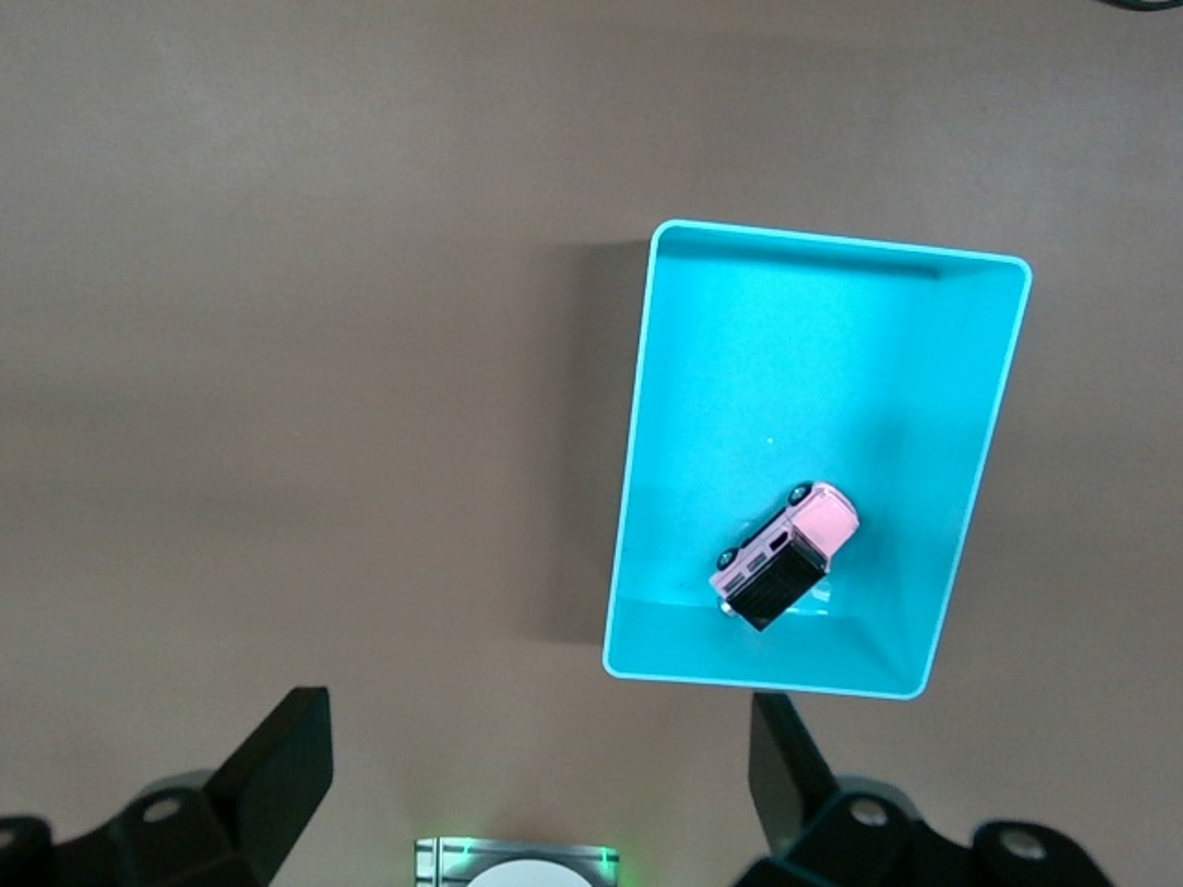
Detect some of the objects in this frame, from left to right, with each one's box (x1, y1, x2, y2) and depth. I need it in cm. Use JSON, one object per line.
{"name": "blue plastic bin", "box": [604, 220, 1031, 699], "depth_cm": 55.0}
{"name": "pink toy car", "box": [710, 482, 860, 630], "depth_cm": 54.2}

